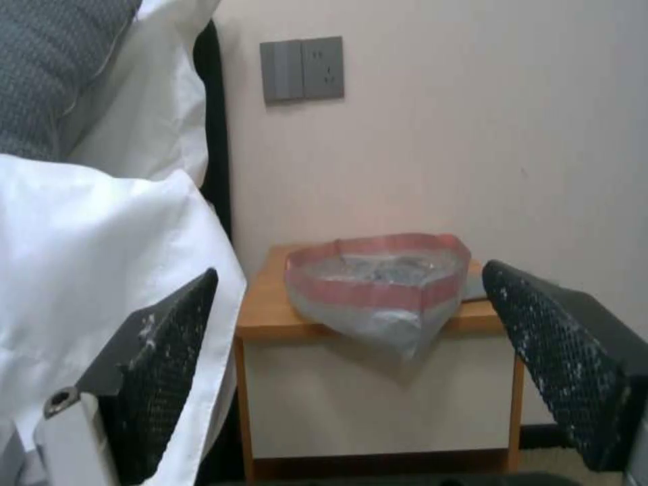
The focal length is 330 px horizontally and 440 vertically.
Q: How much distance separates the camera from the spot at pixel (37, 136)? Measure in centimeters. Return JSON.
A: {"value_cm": 35}
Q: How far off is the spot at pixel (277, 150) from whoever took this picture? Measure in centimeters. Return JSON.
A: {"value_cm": 71}
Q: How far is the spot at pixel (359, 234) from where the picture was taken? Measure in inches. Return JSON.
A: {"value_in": 30}
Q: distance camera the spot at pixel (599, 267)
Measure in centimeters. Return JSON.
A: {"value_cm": 77}
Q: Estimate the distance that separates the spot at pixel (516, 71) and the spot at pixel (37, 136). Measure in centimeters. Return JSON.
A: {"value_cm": 80}
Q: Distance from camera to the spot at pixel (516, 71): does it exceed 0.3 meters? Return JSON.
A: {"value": true}
